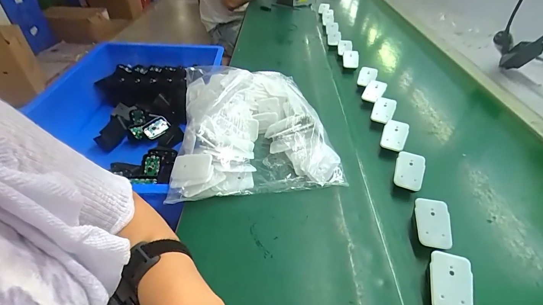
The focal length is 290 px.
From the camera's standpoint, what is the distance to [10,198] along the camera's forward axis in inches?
6.53

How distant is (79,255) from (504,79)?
956 millimetres

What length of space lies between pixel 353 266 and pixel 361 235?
5.0cm

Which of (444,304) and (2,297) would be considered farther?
(444,304)

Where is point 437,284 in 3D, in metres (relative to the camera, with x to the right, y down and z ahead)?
(0.192, 0.152, 0.329)

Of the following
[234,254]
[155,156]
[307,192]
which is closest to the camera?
[234,254]

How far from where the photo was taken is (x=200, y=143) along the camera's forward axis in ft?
1.630

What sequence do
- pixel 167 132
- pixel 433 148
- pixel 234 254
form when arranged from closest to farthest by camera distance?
pixel 234 254, pixel 433 148, pixel 167 132

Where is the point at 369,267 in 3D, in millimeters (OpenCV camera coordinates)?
(127, 148, 369)

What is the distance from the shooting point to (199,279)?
10.46 inches

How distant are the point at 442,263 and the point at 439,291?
0.107 ft

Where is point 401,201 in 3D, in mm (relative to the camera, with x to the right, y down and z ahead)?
(208, 78, 457)

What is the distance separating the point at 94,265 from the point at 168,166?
478 mm

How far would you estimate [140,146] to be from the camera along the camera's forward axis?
0.708 metres

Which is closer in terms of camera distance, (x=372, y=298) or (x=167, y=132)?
(x=372, y=298)

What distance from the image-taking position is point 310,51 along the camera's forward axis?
84.6 cm

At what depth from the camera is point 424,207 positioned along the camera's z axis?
39.8cm

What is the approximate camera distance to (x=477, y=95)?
0.784 metres

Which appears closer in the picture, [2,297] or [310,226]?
[2,297]

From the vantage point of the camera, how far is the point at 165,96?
76.6 cm

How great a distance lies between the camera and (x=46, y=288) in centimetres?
18.2

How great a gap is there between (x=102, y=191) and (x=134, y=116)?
52.0 cm

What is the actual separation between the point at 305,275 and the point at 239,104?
335 mm
